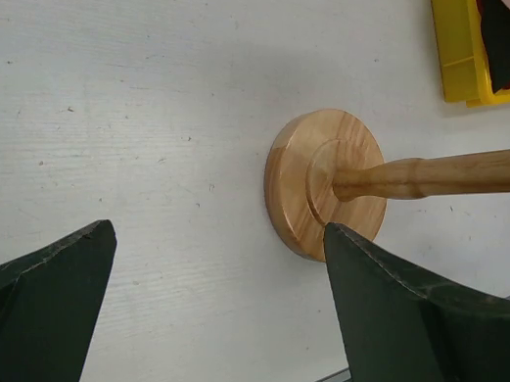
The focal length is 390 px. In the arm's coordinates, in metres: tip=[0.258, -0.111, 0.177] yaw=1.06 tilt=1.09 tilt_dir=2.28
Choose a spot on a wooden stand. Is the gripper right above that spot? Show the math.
Wooden stand: pixel (327, 169)
Spot straight below the gripper: (106, 228)
Offset right in the image ≈ 0.194 m
Offset up in the image ≈ 0.056 m
Image right, in the arm's axes = (cos(yaw), sin(yaw)) = (cos(1.06), sin(1.06)) = (0.489, 0.872)
Image up, in the arm's axes = (-sin(yaw), cos(yaw)) = (-0.872, 0.489)
Move = offset right × image right + offset up × image up = 0.194 × (0.489, 0.872) + 0.056 × (-0.872, 0.489) = (0.046, 0.197) m
Target = tip + move = (0.258, -0.111) + (0.046, 0.197) = (0.304, 0.086) m
Length of the move = √(0.046² + 0.197²) = 0.202 m
Lined up (within 0.02 m)? 0.202 ≥ 0.02, so no
